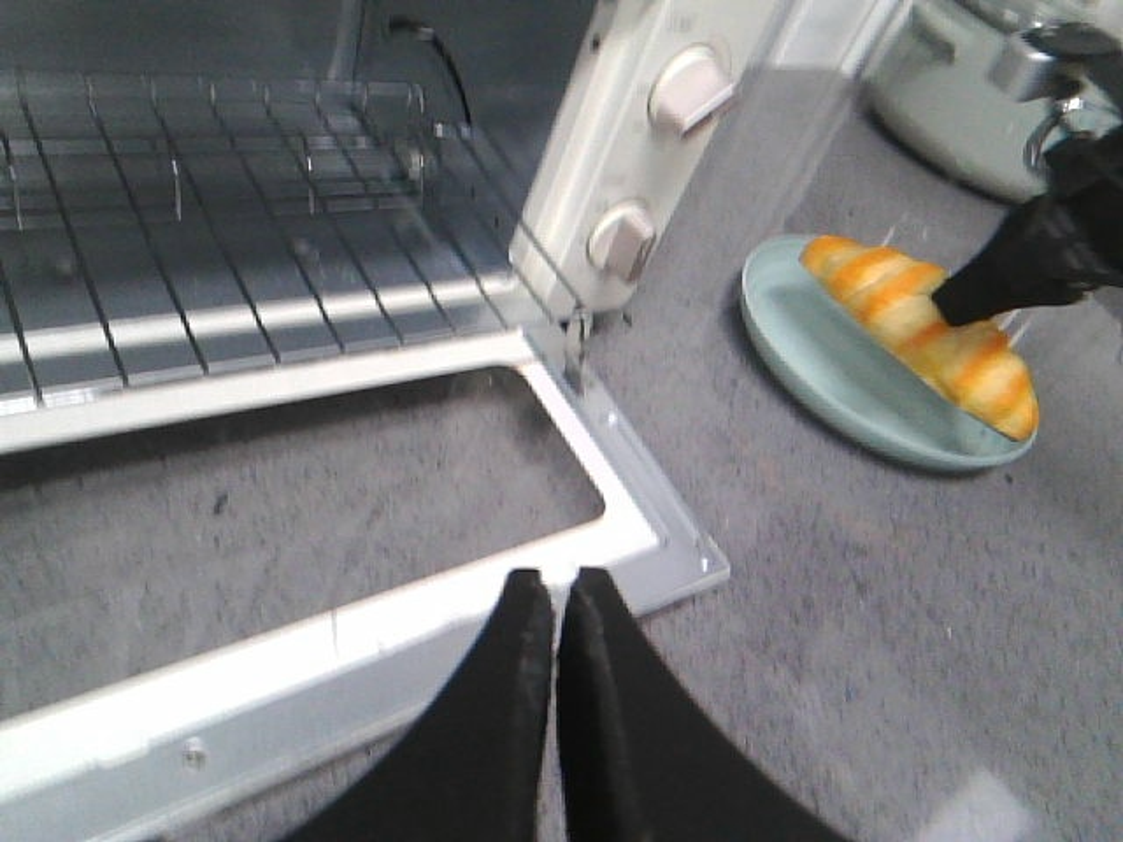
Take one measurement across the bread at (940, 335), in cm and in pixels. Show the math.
Real size ≈ 15.0 cm
Edges: (842, 237), (1033, 428)
Apparent size = √((1033 − 842)² + (428 − 237)²) = 270 px
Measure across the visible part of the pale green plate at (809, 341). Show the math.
Real size ≈ 17.9 cm
Edges: (746, 267), (972, 470)
Apparent size = √((972 − 746)² + (470 − 267)²) = 304 px
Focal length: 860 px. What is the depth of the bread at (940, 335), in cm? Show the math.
Depth = focal length × real size ÷ apparent size = 860 × 15.0 ÷ 270 = 47.8 cm
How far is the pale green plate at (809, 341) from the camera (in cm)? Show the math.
Depth = focal length × real size ÷ apparent size = 860 × 17.9 ÷ 304 = 50.6 cm
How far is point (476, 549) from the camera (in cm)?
34.7
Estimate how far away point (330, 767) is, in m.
0.271
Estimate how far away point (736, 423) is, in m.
0.460
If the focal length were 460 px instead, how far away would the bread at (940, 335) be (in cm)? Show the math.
Depth = focal length × real size ÷ apparent size = 460 × 15.0 ÷ 270 = 25.6 cm
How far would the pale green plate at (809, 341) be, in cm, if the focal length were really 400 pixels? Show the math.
Depth = focal length × real size ÷ apparent size = 400 × 17.9 ÷ 304 = 23.6 cm
